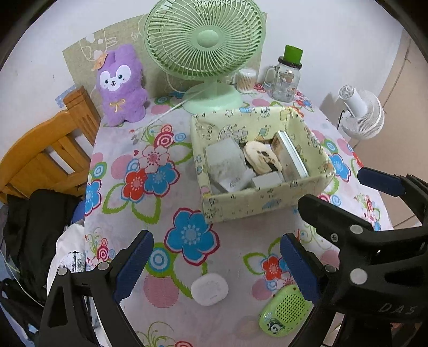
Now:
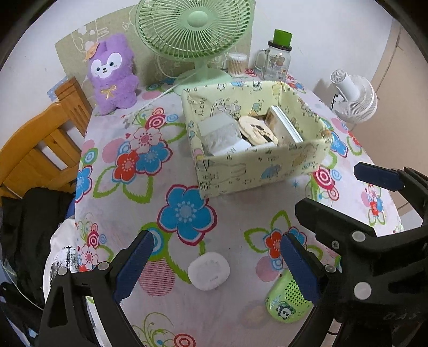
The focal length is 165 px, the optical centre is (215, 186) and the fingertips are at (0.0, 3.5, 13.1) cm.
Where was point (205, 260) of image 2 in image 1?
[206, 280]
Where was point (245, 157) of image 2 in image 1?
[248, 195]
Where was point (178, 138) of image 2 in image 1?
[186, 159]
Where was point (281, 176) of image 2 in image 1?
[282, 206]
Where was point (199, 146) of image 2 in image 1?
[206, 183]
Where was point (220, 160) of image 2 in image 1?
[224, 199]
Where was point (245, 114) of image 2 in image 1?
[252, 139]
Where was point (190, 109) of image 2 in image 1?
[198, 137]
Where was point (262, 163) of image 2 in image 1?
[263, 199]
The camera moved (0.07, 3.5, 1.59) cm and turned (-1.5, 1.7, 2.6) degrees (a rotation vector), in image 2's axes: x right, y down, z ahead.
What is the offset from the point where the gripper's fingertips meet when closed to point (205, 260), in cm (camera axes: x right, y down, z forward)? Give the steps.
In image 1: (206, 280)
Lens distortion: too large to triangulate
Depth by eye ≈ 18.9 cm
Right of the camera ≈ -1.3 cm
Down from the camera ≈ 9.2 cm
From the fingertips = (right, down, depth) − fingertips = (-1.3, 9.2, 18.9) − (0.0, 3.5, 13.1) = (-1.3, 5.7, 5.8) cm
Would the fingertips close on that exact spot? no
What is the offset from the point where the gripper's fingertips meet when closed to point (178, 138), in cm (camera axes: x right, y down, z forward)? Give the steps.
In image 1: (186, 159)
Lens distortion: too large to triangulate
Depth by eye ≈ 30.5 cm
Right of the camera ≈ -7.2 cm
Down from the camera ≈ -9.4 cm
From the fingertips = (right, down, depth) − fingertips = (-7.2, -9.4, 30.5) − (0.0, 3.5, 13.1) = (-7.2, -12.9, 17.4) cm
Would the fingertips close on that exact spot? no
